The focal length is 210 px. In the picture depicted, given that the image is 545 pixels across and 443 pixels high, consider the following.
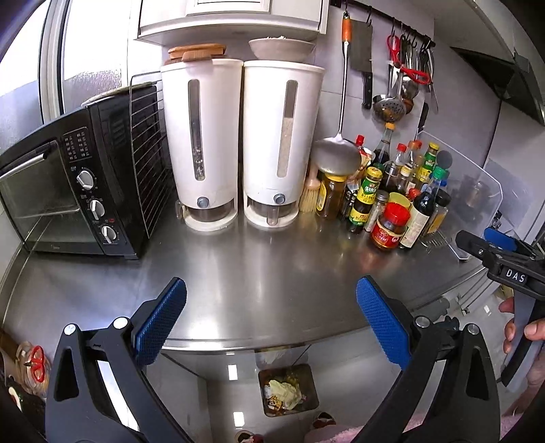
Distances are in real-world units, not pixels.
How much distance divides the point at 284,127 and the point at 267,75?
0.357 ft

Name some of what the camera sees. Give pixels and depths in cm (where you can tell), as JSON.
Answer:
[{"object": "trash bin", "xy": [288, 392], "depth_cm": 59.2}, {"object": "black toaster oven", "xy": [78, 191]}, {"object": "steel desk", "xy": [266, 273], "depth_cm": 42.8}]

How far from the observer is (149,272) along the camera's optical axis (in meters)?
0.39

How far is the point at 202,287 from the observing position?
386mm

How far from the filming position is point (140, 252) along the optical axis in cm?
42.8

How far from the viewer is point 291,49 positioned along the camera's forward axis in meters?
0.29

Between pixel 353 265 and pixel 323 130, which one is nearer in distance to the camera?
pixel 353 265

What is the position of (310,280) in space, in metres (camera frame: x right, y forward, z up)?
(0.080, 0.420, -0.128)

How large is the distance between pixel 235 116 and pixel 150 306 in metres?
0.40

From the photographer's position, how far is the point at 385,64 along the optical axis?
426 millimetres

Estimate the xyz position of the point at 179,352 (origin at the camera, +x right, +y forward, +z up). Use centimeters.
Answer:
(-16.2, 28.5, -23.1)

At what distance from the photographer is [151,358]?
0.06 m

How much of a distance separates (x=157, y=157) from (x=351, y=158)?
1.614 feet

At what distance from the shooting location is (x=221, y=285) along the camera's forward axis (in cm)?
39.5

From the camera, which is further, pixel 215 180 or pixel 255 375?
pixel 255 375

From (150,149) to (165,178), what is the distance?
173 mm

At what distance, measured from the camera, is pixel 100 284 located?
1.107 ft

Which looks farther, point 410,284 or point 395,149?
point 395,149
